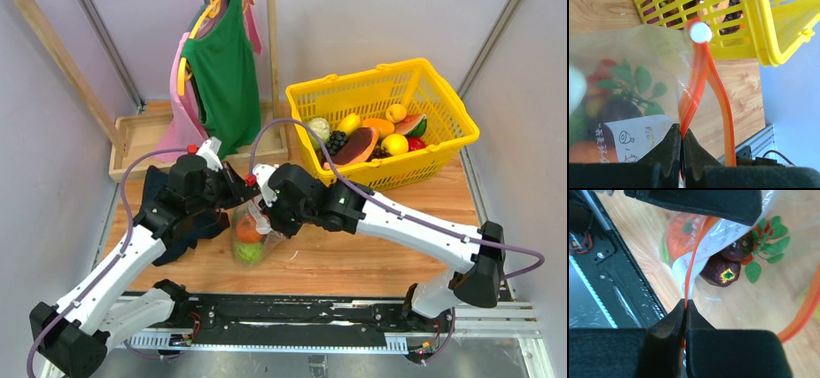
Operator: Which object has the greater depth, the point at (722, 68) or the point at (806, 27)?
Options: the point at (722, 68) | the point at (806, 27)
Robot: the point at (722, 68)
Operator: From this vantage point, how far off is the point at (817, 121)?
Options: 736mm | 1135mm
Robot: 736mm
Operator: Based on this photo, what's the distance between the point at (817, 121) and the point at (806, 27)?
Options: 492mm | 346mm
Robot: 492mm
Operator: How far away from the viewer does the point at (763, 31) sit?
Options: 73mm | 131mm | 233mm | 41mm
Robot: 233mm
